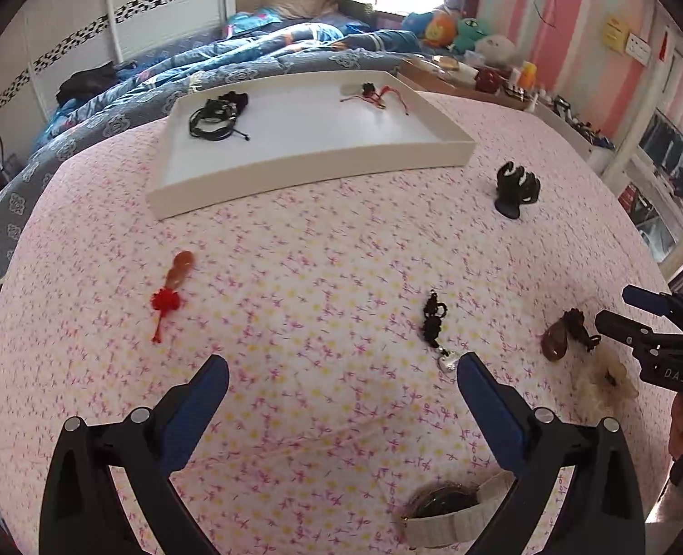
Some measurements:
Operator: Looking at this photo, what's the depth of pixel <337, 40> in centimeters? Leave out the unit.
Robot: 72.0
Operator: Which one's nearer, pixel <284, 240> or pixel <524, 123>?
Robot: pixel <284, 240>
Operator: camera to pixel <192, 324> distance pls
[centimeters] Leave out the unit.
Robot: 16.5
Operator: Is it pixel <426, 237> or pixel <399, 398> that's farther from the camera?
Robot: pixel <426, 237>
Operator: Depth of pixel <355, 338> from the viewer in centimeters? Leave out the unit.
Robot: 16.9
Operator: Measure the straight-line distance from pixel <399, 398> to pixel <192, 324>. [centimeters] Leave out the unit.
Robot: 13.8
